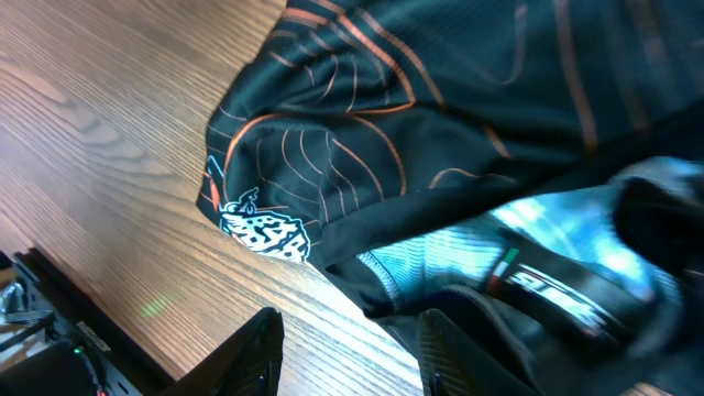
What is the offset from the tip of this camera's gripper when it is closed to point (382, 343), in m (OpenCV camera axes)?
(0.020, 0.054, 0.121)

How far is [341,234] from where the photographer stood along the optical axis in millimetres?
153

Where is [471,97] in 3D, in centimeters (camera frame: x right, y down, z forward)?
(4.2, -3.4, 12.2)

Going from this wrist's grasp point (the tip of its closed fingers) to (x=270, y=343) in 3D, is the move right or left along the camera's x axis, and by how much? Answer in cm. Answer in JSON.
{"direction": "left", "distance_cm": 1.9}

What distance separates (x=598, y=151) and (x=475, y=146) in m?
0.04

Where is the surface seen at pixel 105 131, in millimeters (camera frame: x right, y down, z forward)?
(-200, -53, 290)

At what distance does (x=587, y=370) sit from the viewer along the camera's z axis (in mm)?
126

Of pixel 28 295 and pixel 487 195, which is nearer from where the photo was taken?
pixel 487 195

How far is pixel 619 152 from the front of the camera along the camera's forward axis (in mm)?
109

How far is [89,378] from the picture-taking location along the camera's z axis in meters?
0.33

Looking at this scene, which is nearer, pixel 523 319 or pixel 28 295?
pixel 523 319

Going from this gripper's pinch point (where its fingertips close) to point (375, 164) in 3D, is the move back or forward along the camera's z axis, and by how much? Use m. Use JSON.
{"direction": "forward", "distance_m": 0.040}

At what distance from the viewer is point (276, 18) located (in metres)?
0.19

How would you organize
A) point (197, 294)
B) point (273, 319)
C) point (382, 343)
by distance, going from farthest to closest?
point (197, 294), point (382, 343), point (273, 319)

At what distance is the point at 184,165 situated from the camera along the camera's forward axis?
0.26 meters

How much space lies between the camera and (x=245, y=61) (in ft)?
0.69

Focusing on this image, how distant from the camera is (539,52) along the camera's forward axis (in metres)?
0.11

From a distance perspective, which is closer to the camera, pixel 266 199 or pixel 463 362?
pixel 463 362

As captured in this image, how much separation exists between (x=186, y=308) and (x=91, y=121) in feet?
0.57

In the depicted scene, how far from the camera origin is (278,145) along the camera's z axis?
0.485 ft

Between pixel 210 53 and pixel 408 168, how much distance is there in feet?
0.53

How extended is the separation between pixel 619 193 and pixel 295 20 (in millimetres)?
129

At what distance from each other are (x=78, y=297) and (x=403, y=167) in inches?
16.07

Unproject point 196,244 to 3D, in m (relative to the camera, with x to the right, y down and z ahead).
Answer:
(-0.117, 0.037, 0.272)

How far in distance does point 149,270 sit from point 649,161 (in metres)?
0.34

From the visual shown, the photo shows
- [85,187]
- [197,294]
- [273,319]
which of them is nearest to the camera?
[273,319]

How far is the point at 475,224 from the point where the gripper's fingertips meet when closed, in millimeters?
68
